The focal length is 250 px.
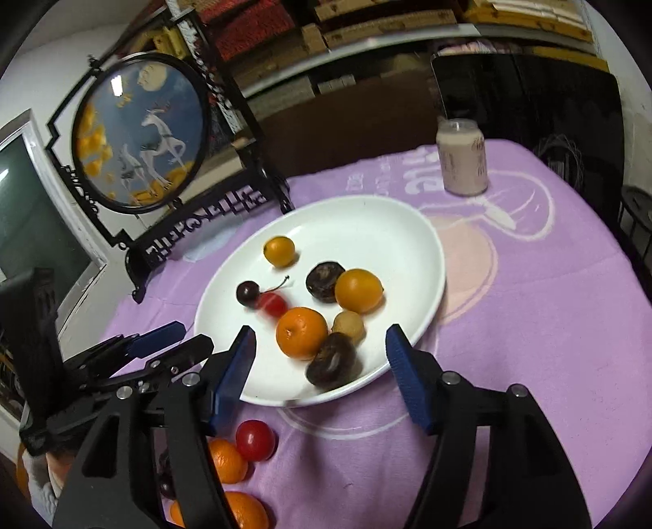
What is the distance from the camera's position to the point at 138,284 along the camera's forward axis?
0.435 metres

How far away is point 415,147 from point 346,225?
2.625ft

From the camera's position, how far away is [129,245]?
0.422 metres

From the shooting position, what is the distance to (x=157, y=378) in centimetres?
11.6

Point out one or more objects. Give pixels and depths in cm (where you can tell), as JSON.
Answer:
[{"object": "pink can", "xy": [462, 156], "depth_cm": 24.3}, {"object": "dark cherry", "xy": [247, 293], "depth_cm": 25.2}, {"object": "purple cloth", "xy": [550, 326]}, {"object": "black stand", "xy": [138, 134], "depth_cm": 30.3}, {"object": "blurred red tomato", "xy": [273, 305], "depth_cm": 21.9}, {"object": "white plate", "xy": [408, 244], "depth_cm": 23.2}]

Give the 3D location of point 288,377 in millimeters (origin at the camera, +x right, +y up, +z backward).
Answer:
(-27, -90, -187)

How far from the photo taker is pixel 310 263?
286 millimetres

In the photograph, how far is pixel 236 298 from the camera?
258mm

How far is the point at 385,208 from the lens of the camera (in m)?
0.269

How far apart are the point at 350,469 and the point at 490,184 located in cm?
35.6

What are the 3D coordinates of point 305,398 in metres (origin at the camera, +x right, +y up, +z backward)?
(-0.010, -0.082, -0.139)

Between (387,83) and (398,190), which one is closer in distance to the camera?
(398,190)

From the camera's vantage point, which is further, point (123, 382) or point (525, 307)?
point (525, 307)

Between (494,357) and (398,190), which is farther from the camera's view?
(398,190)

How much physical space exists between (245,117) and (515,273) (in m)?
0.427

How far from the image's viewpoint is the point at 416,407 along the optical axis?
7.4 cm

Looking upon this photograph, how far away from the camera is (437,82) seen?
2.079 feet

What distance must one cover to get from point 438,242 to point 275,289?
0.176 meters
